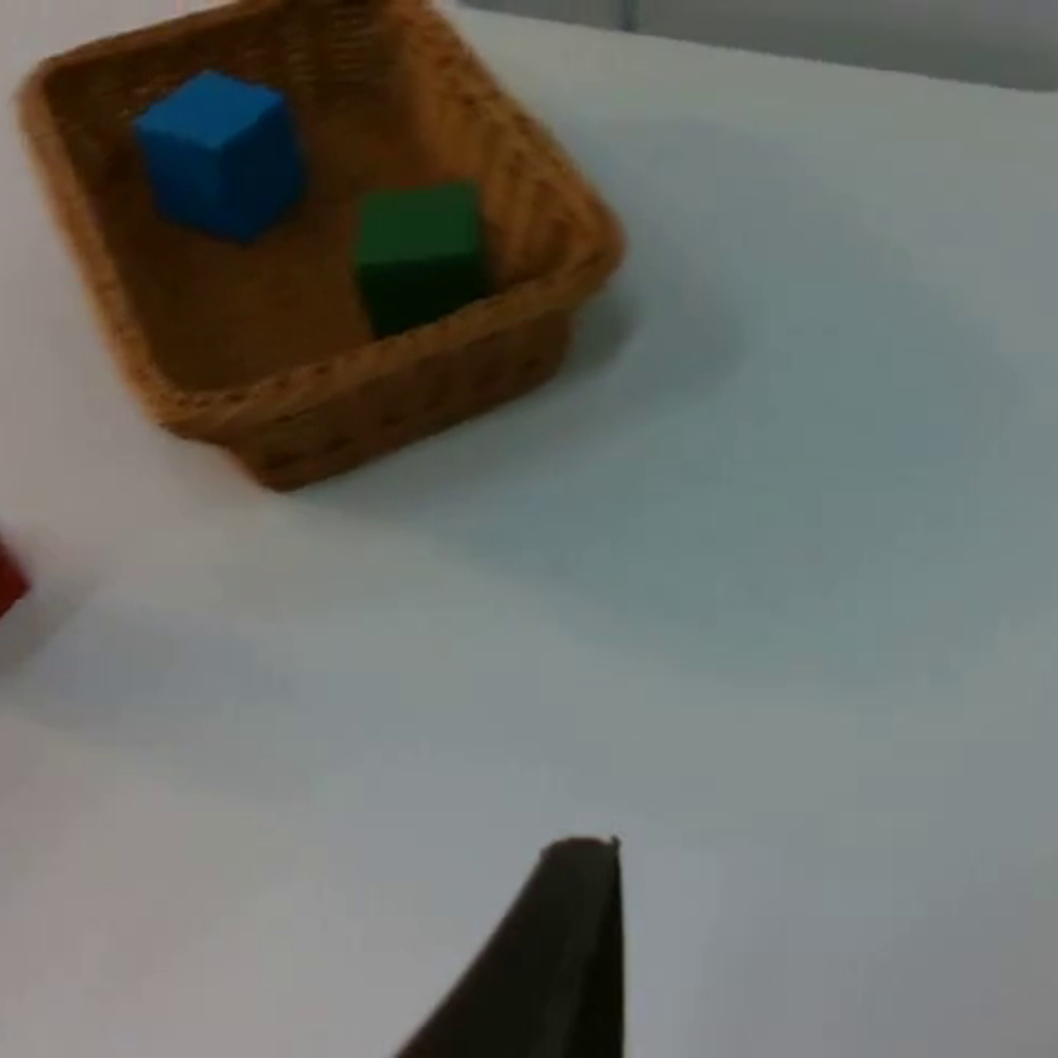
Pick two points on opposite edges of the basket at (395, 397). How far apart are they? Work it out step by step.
True span ≈ 19.7 cm
Edges: (96, 308), (536, 121)
Span in pixels = √((536 - 96)² + (308 - 121)²) = 478 px
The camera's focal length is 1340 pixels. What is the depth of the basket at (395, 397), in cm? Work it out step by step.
Depth = focal length · true span / span in pixels = 1340 · 19.7 / 478 = 55.2 cm
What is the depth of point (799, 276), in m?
0.613
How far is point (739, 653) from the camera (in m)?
0.478
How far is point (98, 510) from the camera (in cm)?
53.7
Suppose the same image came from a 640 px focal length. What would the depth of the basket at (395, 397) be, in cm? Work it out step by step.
Depth = focal length · true span / span in pixels = 640 · 19.7 / 478 = 26.4 cm
